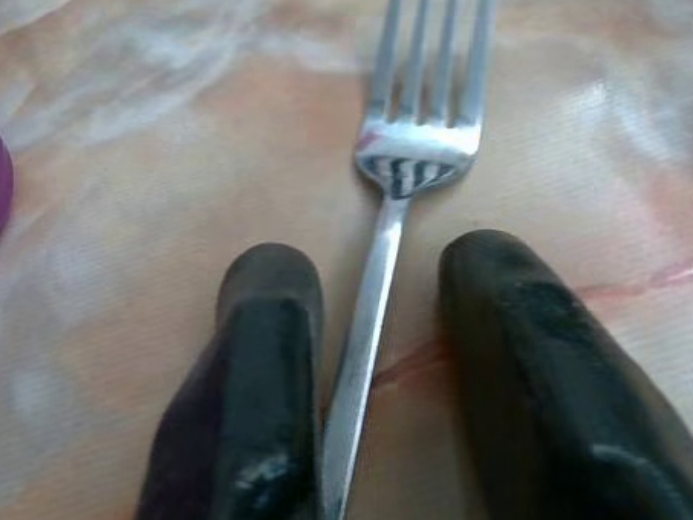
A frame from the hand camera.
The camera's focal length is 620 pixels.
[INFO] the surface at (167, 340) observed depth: 99 millimeters
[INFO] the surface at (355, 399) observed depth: 95 millimeters
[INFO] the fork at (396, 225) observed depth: 120 millimeters
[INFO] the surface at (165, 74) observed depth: 137 millimeters
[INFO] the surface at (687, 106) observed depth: 120 millimeters
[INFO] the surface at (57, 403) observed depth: 94 millimeters
